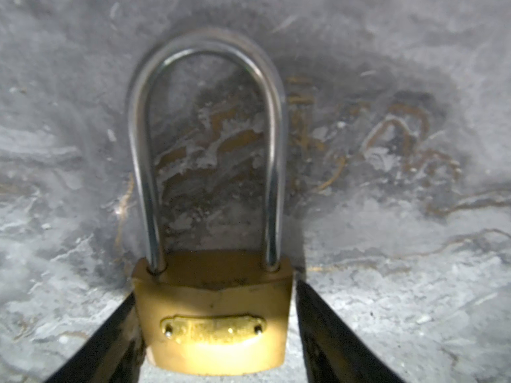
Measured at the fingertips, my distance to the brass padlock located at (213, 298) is 24 millimeters.
